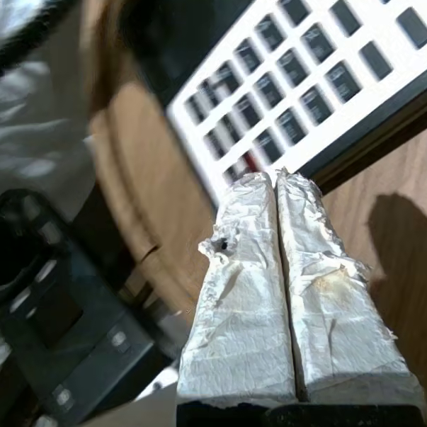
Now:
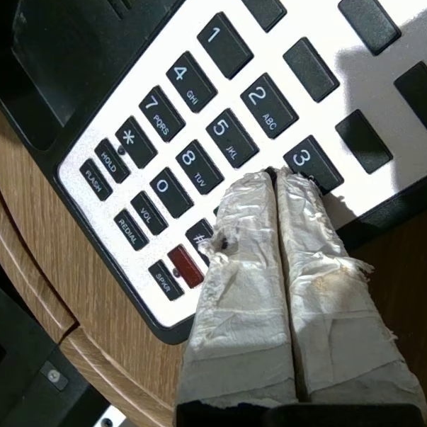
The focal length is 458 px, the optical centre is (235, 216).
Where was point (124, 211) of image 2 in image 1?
[211, 130]
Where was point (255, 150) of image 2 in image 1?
[307, 73]
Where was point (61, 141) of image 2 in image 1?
[172, 88]
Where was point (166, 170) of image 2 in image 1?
[247, 94]
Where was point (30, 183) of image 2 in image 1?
[142, 133]
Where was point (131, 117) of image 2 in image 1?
[227, 60]
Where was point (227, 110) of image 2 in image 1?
[291, 49]
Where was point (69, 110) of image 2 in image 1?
[179, 69]
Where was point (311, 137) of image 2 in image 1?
[343, 60]
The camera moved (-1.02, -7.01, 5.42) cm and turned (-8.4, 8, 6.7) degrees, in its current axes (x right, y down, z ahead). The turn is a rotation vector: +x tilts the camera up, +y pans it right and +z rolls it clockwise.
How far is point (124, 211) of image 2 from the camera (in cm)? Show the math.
Match in image 1: (211, 130)
Lens distortion: small
With the camera's turn undone = (211, 130) rotated by (8.4, -8, -6.7) degrees = (129, 63)
Disparity in y = 63 - 211 = -148 px
Pixels from centre = 63 - 216 = -153 px
Depth = (focal length * move down - pixels from centre * move ahead) / disparity = (458 * (-7.01) - (-153) * 5.42) / (-148) = (-3210.58 - (-829.26)) / (-148) = -2381.32 / (-148) = 16.1 cm
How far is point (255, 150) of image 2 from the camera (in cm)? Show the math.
Match in image 1: (307, 73)
Lens distortion: small
With the camera's turn undone = (307, 73) rotated by (8.4, -8, -6.7) degrees = (223, -7)
Disparity in y = -7 - 150 = -157 px
Pixels from centre = -7 - 216 = -223 px
Depth = (focal length * move down - pixels from centre * move ahead) / disparity = (458 * (-7.01) - (-223) * 5.42) / (-157) = (-3210.58 - (-1208.66)) / (-157) = -2001.92 / (-157) = 12.8 cm
